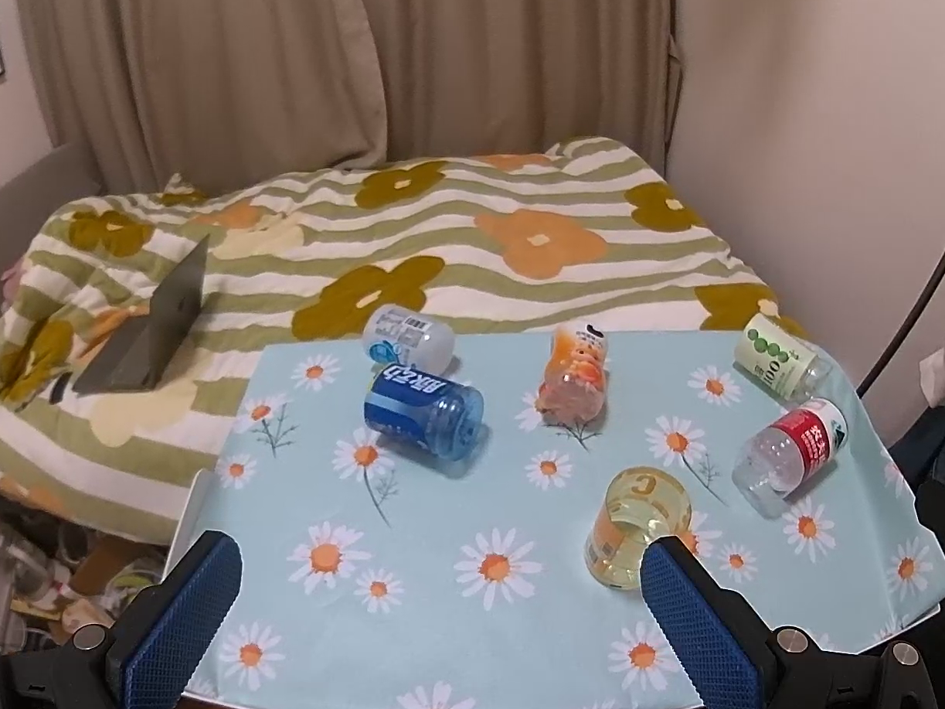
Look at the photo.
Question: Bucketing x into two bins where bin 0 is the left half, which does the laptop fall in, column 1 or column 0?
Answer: column 0

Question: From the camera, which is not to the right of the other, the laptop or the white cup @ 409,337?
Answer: the laptop

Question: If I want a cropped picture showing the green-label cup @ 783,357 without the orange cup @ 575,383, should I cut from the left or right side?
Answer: left

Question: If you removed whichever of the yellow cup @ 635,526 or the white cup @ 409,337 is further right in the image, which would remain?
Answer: the white cup

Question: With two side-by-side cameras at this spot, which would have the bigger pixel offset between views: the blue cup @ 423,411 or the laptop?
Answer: the blue cup

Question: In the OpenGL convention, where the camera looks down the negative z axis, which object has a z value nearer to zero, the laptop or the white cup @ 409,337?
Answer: the white cup

